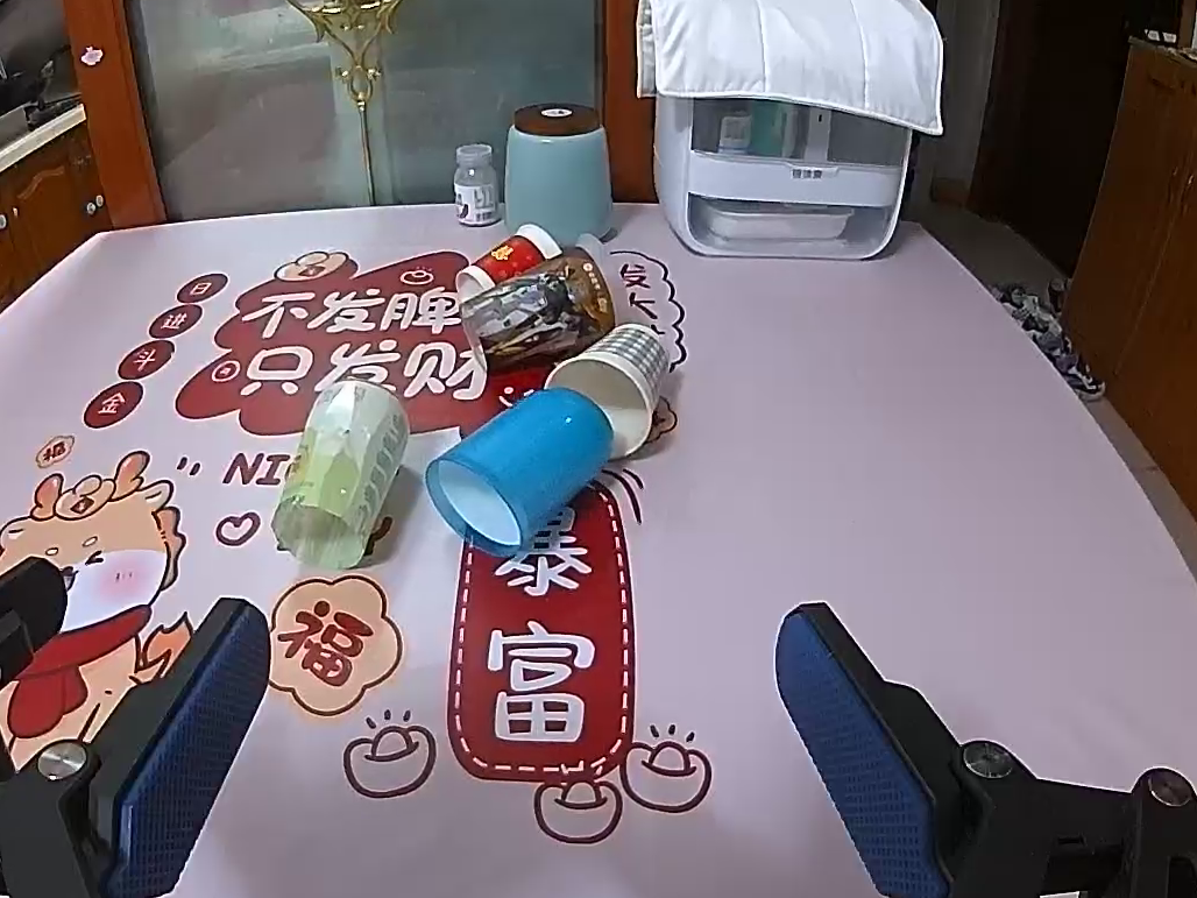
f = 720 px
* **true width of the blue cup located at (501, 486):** 0.065 m.
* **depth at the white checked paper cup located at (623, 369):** 0.453 m.
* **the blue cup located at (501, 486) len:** 0.112 m.
